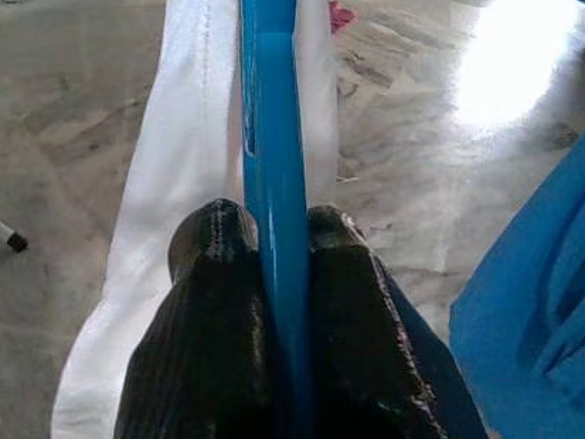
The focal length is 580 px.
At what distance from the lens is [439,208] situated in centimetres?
132.1

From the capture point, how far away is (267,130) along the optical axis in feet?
0.261

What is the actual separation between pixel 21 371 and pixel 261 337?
0.916 meters

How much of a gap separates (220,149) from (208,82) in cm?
1.4

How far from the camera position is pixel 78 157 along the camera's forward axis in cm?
117.6

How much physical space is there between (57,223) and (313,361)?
1079 mm

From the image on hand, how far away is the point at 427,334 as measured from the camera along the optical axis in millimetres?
68

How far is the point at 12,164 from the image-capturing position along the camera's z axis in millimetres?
1124

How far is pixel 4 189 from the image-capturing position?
107.7 centimetres

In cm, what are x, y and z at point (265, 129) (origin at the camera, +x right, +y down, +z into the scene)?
(-0.4, -1.2, 7.9)

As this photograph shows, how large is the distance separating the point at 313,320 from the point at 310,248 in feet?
0.036

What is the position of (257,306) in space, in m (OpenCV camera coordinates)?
(-0.004, 0.010, 0.066)

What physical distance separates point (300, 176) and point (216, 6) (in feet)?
0.185

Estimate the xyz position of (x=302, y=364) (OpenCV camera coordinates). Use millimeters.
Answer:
(1, 16, 66)

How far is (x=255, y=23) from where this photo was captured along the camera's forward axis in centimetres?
8.9

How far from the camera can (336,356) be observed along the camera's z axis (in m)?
0.062

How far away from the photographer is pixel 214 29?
0.117 m
